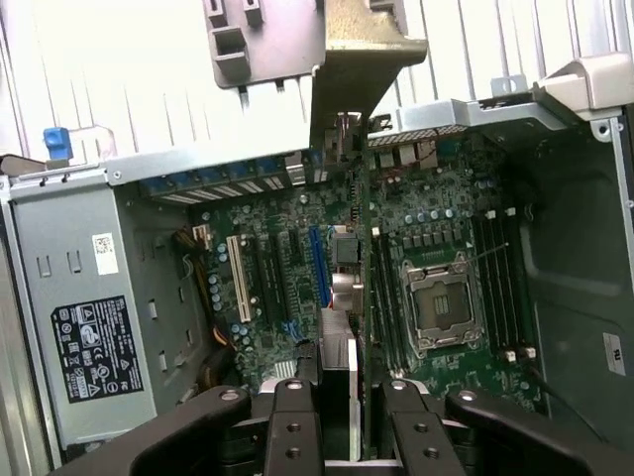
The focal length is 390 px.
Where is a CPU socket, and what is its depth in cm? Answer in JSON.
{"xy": [439, 301], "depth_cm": 39.5}
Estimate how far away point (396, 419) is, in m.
0.09
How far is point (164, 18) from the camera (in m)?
0.41
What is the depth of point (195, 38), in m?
0.41
